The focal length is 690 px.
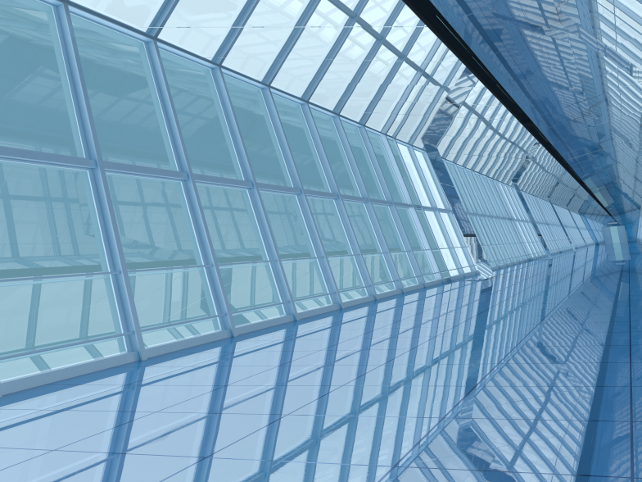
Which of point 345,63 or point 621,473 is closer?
point 621,473

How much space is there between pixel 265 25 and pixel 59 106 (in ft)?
139

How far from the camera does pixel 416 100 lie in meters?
14.2

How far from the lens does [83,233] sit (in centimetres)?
4508

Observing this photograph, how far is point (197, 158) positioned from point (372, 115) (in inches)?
971

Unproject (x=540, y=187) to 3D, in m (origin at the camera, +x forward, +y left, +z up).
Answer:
(42.96, -13.33, 3.25)

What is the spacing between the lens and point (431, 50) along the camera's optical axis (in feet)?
31.1

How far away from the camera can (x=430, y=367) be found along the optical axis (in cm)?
631

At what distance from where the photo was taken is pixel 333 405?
5.06 metres

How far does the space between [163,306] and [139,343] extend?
33.6 meters

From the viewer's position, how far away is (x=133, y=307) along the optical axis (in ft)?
27.2

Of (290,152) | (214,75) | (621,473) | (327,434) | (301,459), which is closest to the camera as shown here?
(621,473)

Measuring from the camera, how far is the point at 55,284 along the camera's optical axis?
46059 millimetres

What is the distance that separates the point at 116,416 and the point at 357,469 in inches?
88.5

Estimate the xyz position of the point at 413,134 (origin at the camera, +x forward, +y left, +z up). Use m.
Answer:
(20.57, -2.77, 3.11)

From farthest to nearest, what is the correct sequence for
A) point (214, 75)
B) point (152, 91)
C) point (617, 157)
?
point (152, 91) > point (617, 157) > point (214, 75)

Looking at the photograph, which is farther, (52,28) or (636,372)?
(52,28)

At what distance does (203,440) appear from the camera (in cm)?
436

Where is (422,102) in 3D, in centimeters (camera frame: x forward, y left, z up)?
(1440, -213, 283)

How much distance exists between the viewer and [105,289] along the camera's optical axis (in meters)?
43.9

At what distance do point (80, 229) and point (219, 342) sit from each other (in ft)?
126

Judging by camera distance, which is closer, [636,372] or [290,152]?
[636,372]

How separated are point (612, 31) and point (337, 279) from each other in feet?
79.2
